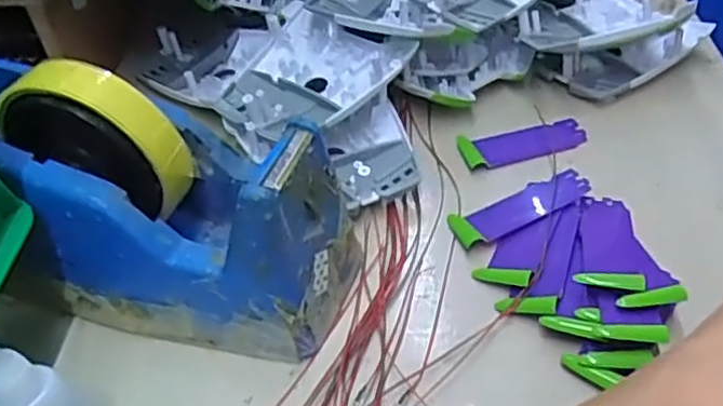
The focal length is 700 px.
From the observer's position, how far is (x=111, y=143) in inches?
11.78

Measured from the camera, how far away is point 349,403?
0.984 feet

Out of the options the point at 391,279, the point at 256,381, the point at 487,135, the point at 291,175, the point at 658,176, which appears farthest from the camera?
the point at 487,135

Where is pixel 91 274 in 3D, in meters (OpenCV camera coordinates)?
(-0.121, 0.032, 0.327)

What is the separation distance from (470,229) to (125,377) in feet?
0.591

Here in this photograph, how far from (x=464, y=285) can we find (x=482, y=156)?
0.314 feet

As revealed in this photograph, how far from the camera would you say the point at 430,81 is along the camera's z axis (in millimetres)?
452

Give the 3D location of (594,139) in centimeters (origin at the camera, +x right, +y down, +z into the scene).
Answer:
(14.3, -3.9, 41.6)

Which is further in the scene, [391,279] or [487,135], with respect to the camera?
[487,135]

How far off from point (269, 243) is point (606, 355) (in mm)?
154

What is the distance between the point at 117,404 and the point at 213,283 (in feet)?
0.230

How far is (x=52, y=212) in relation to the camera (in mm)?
307

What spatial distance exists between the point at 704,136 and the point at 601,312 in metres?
0.170

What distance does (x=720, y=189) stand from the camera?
37.8cm

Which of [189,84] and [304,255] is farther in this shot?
[189,84]

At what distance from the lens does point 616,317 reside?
30.6cm

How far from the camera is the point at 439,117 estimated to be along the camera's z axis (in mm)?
439

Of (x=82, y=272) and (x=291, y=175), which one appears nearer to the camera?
(x=291, y=175)

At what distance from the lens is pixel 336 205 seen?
32.6 cm

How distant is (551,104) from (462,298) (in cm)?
17.3

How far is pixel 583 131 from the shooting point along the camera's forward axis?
42.2cm

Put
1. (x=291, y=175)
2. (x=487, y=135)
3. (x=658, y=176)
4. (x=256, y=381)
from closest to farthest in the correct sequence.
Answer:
(x=291, y=175) < (x=256, y=381) < (x=658, y=176) < (x=487, y=135)

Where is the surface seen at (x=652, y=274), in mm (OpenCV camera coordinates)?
(143, 35, 331)
